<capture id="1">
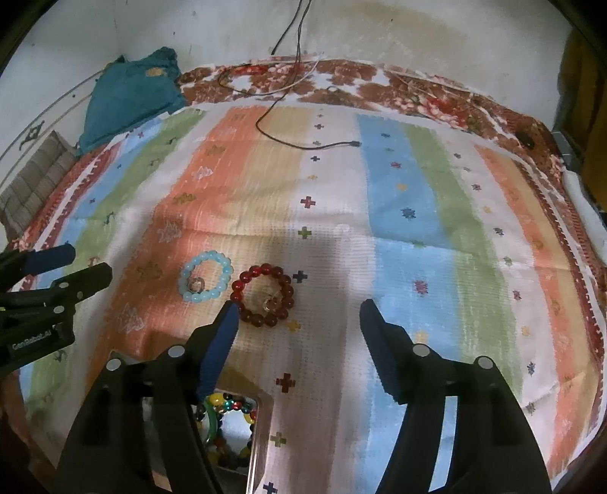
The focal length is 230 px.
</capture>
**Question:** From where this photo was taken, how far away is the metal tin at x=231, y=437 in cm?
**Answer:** Roughly 15.3 centimetres

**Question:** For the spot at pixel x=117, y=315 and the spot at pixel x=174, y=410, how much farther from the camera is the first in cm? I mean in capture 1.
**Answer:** Roughly 15.9 centimetres

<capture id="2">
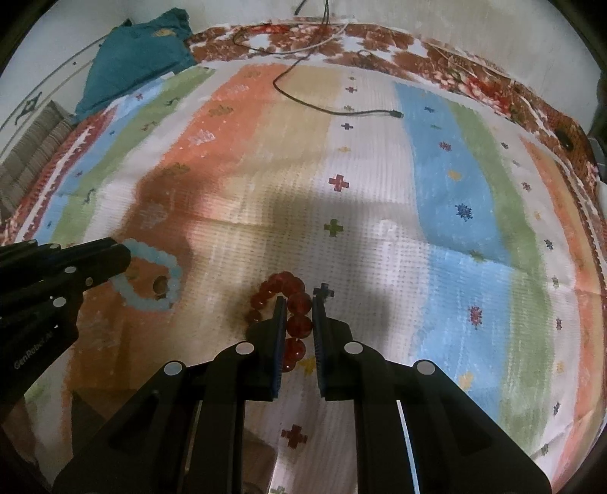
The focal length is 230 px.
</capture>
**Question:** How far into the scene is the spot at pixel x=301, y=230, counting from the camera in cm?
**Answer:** Roughly 19.9 centimetres

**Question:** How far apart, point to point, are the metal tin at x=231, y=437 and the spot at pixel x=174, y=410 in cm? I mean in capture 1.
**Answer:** Roughly 16.8 centimetres

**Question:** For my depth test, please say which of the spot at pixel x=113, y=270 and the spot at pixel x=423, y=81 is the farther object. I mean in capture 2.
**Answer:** The spot at pixel x=423, y=81

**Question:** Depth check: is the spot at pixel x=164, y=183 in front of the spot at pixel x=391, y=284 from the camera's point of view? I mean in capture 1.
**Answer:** No

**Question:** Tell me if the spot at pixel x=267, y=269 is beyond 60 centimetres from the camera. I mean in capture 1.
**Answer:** No

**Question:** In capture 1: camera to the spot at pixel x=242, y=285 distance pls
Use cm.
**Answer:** Roughly 24.7 centimetres

